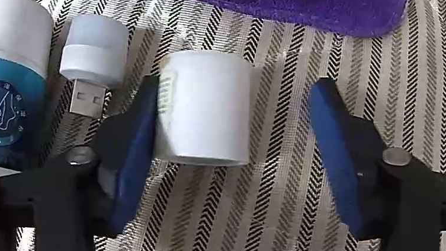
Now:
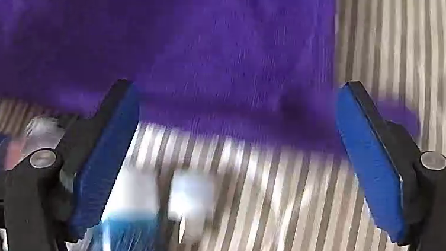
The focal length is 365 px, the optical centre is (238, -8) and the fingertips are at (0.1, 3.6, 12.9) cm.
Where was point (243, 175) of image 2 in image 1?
[170, 35]
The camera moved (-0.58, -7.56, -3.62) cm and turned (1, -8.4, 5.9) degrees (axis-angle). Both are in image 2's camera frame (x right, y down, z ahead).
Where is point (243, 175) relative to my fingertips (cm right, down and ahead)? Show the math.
In image 1: (170, 35)
Lens distortion: too large to triangulate
Depth by eye ≈ 17.7 cm
Right of the camera ≈ 0.3 cm
Down from the camera ≈ 9.7 cm
From the fingertips = (right, down, depth) - fingertips = (0.3, 9.7, 17.7) - (0.1, 3.6, 12.9) = (0.2, 6.1, 4.8) cm
Would the fingertips close on that exact spot? no
